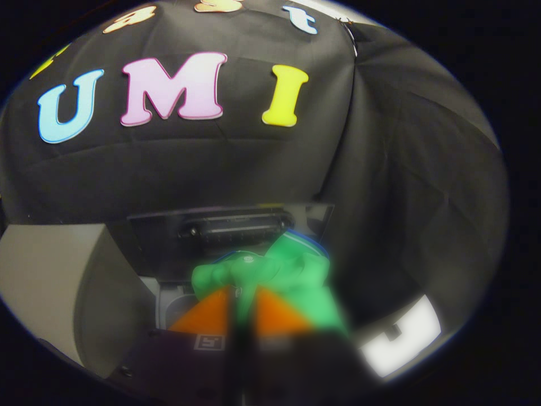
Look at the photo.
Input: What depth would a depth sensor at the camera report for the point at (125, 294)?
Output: 20.4 centimeters
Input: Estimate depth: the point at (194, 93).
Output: 46.8 centimeters
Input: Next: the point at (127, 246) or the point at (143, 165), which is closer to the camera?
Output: the point at (143, 165)
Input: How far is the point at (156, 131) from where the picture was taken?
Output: 49.1 centimeters
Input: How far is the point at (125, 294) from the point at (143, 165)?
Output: 51.2 centimeters
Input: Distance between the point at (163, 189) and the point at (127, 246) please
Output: 39.7 centimeters
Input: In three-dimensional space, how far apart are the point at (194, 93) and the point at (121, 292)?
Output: 65.3 centimeters
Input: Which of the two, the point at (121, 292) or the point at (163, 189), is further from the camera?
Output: the point at (163, 189)
